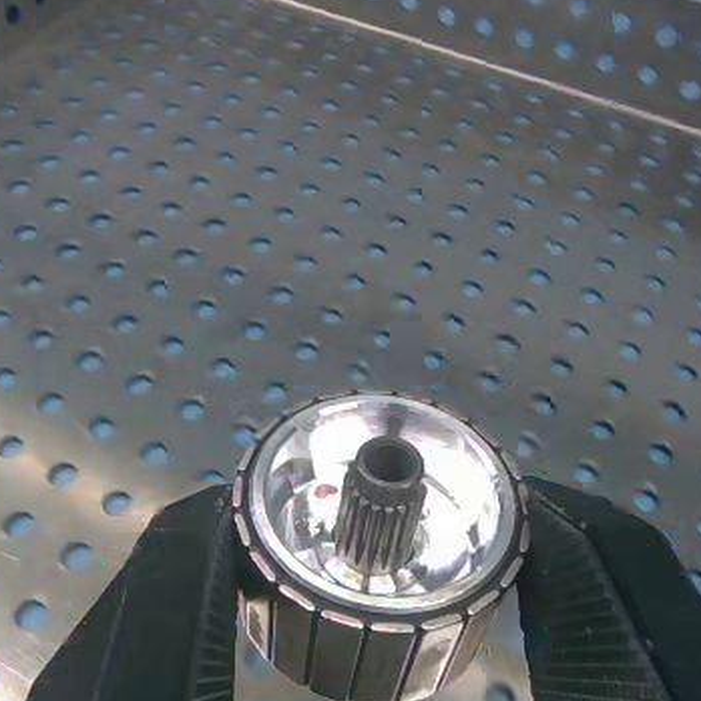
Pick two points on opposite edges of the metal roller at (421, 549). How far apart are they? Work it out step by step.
Physical size ~ 3.2 cm
Edge pixels: (244, 549), (523, 549)
Size in the image = 523 - 244 = 279 px
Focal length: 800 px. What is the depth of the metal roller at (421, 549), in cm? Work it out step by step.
Depth = focal length * physical size / size in the image = 800 * 3.2 / 279 = 9.2 cm
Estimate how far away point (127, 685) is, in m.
0.065
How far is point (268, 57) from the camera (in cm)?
31.2
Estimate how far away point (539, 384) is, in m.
0.224
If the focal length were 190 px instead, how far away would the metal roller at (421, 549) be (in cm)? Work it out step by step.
Depth = focal length * physical size / size in the image = 190 * 3.2 / 279 = 2.2 cm
